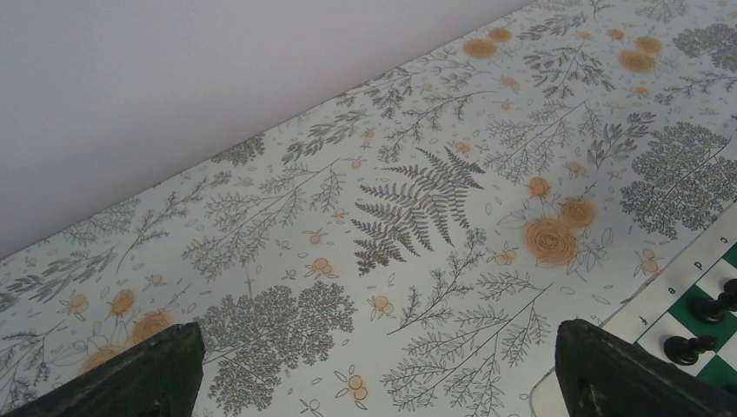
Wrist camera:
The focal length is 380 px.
What's the depth to point (527, 328)? Tell me briefly.
The distance from the camera to point (527, 328) is 27.9 cm.
Quick one: depth of point (326, 234)? Tell me briefly.
From where the picture was taken, point (326, 234) is about 33.0 cm away.
Is point (704, 49) less than 30 cm from the camera? Answer yes or no.
No.
Tell me the distance between point (369, 302) and point (704, 49). Tell me briefly.
The segment joining point (369, 302) and point (704, 49) has a length of 49.6 cm.
